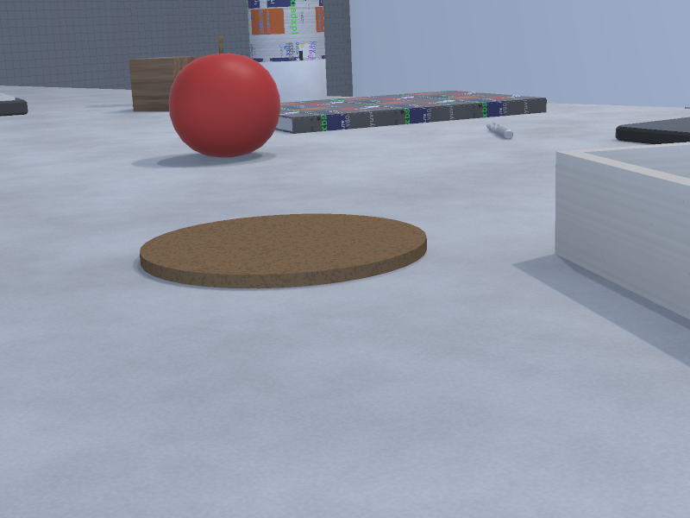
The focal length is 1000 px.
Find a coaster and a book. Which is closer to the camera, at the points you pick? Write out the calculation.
Coaster: pixel (283, 250), depth ≈ 30.7 cm
Book: pixel (401, 110), depth ≈ 72.2 cm
Compare the depths: 30.7 < 72.2
Closer to the camera: coaster
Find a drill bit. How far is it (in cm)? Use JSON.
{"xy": [500, 130], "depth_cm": 61.5}
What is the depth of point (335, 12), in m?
5.36
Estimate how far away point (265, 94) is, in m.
0.55
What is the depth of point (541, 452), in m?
0.17
